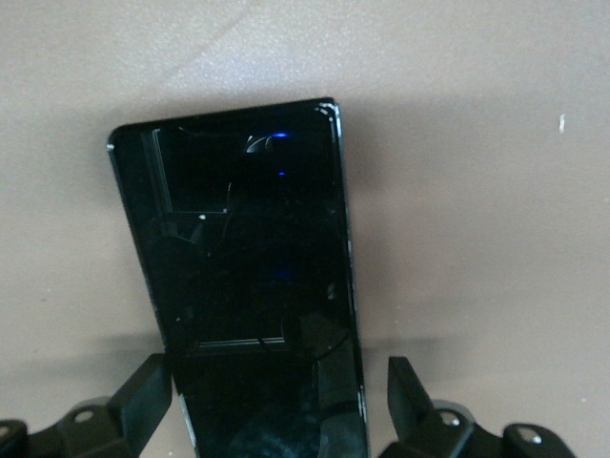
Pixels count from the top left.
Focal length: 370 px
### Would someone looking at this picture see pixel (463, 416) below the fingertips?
Yes.

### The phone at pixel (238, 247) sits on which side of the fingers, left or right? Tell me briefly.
Left, judging by the image.

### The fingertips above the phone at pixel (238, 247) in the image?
No.

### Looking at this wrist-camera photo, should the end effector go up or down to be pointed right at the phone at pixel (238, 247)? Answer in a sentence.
Head up to aim at the phone at pixel (238, 247).

